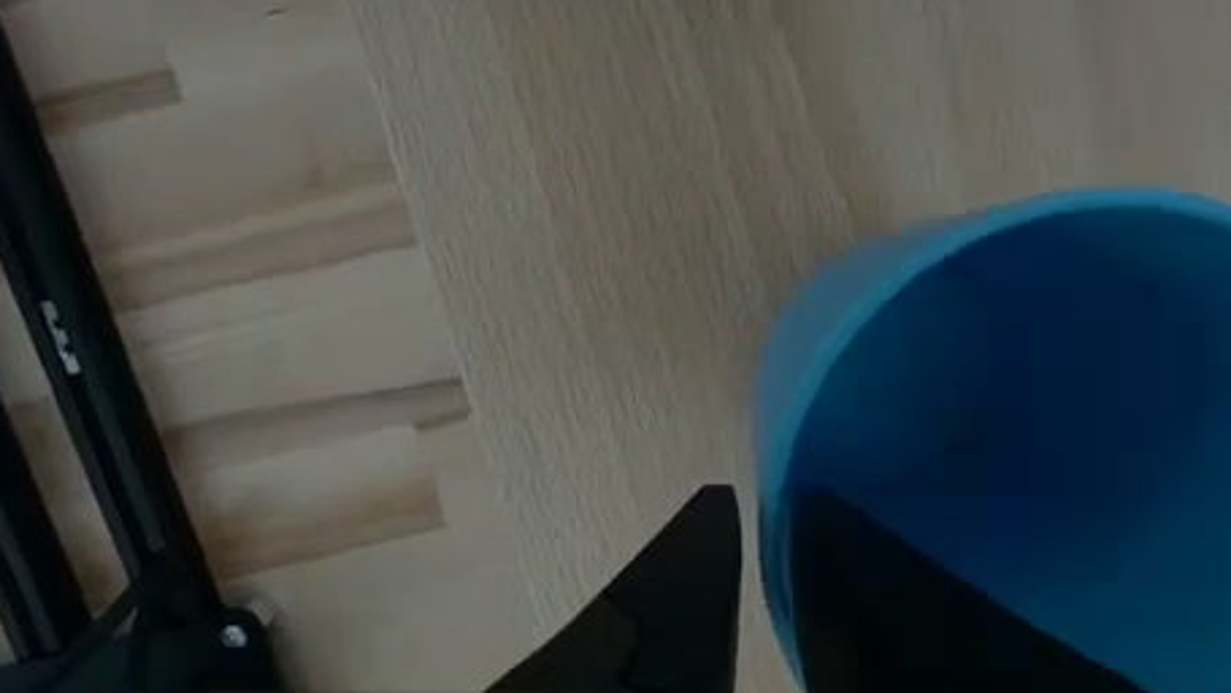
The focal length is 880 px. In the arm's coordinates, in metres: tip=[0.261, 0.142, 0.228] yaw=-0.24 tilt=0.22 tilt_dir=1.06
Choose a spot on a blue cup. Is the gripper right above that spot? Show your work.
Blue cup: pixel (1078, 377)
Spot straight below the gripper: (714, 414)
Gap right in the picture ≈ 0.059 m
Gap up in the picture ≈ 0.014 m
Picture right, in the arm's axes = (cos(yaw), sin(yaw)) = (cos(-0.24), sin(-0.24)) = (0.971, -0.238)
Picture up, in the arm's axes = (-sin(yaw), cos(yaw)) = (0.238, 0.971)
Move = gap right · picture right + gap up · picture up = 0.059 · (0.971, -0.238) + 0.014 · (0.238, 0.971) = (0.061, 0.000) m
Goal = tip + move = (0.261, 0.142) + (0.061, 0.000) = (0.322, 0.142) m
Length of the move = √(0.061² + 0.000²) = 0.061 m
Lined up (within 0.02 m)? 0.061 ≥ 0.02, so no
